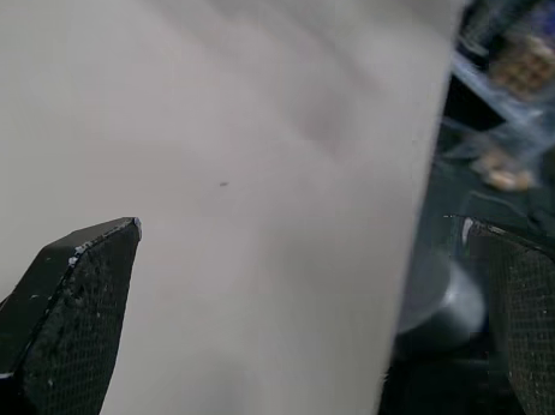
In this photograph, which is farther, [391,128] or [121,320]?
[391,128]

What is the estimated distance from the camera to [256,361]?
134 mm

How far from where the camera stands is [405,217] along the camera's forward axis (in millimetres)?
196

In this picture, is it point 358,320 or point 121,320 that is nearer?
point 121,320

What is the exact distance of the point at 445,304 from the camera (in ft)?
1.10

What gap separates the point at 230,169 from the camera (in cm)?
16.2

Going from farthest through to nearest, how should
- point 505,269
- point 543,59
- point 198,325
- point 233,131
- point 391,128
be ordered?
point 543,59 → point 391,128 → point 233,131 → point 198,325 → point 505,269

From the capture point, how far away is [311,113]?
0.649 feet

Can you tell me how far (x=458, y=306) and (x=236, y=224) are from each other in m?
0.23

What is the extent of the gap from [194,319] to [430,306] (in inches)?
9.89

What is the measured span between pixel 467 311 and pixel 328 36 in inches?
8.23

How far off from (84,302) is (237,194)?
0.09m

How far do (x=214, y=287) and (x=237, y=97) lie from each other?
3.08 inches

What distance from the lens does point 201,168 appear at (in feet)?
0.51

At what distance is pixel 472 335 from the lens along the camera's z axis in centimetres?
31.5

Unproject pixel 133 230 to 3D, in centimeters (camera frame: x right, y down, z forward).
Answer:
(-2.9, 0.5, 9.5)

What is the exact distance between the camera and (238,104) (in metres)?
0.18

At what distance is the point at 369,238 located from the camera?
180mm

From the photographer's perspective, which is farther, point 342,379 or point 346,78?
point 346,78

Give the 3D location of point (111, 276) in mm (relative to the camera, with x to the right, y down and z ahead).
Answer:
(-29, 12, 82)

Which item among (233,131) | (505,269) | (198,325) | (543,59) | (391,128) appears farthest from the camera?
(543,59)

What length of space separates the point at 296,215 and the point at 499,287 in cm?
8.6

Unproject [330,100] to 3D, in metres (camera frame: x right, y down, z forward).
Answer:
(0.023, -0.047, 0.209)
